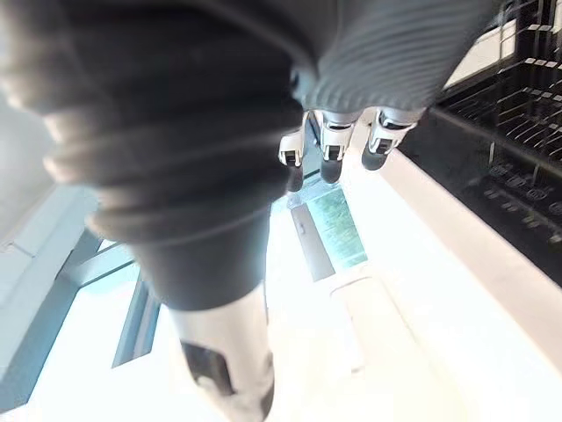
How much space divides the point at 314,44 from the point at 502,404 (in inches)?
9.23

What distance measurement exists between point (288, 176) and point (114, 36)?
4.1cm

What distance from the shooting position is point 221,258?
60 mm

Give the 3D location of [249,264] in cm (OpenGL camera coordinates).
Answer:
(-0.6, -1.0, -6.4)

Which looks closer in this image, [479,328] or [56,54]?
[56,54]

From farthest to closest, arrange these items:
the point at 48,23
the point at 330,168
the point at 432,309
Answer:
the point at 432,309, the point at 330,168, the point at 48,23

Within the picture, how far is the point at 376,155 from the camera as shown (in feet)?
0.460

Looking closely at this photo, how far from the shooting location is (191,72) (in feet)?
0.147

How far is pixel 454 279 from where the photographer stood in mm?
224

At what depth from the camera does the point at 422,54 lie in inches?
2.40

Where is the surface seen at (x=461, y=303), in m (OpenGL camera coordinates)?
(0.149, -0.065, -0.212)

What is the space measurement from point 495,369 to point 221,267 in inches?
8.66

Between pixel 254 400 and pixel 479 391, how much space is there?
0.624 feet

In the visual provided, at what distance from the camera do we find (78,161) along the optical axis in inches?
1.95

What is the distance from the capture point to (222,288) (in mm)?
63

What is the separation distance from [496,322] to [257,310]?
212mm

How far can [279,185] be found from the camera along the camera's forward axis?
0.061 metres

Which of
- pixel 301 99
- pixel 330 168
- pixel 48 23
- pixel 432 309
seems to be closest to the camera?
pixel 48 23

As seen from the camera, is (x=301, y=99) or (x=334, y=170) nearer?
(x=301, y=99)

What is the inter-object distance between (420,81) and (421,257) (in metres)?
0.216

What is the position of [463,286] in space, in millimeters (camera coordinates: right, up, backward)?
(155, -52, -218)

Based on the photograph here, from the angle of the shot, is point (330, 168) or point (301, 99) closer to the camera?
point (301, 99)

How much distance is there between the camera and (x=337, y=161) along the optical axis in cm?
16.7
